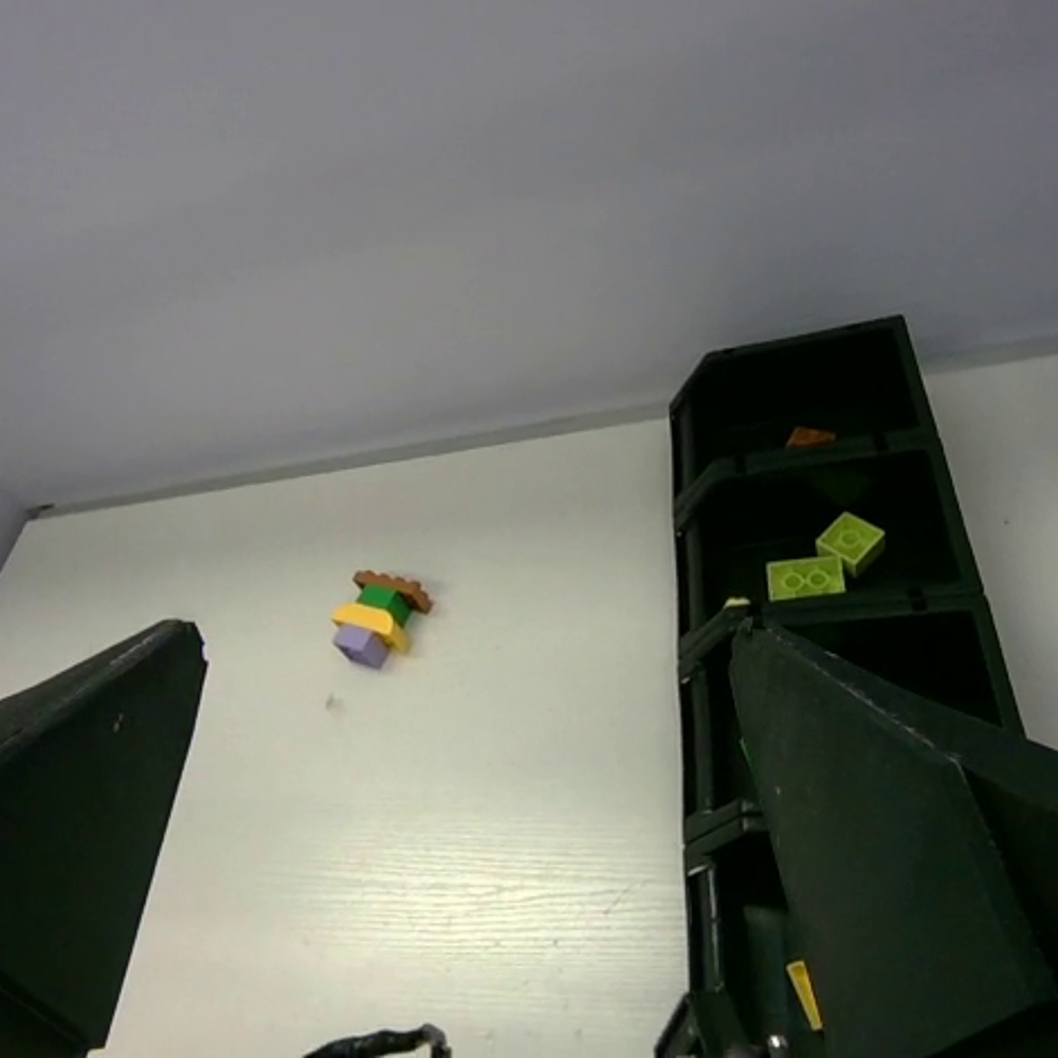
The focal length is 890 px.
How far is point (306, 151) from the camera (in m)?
0.648
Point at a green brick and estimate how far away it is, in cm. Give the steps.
Position in the image: (852, 540)
Edge pixels: (830, 528), (875, 557)
Span in the image = √((875 - 830)² + (557 - 528)²) = 54 px
Physical span ≈ 3.4 cm
Distance = focal length · physical span / span in the image = 890 · 3.4 / 54 = 56.0 cm
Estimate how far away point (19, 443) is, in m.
0.975
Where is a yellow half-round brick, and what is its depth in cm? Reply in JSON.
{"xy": [358, 614], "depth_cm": 70.7}
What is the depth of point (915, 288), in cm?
66.2
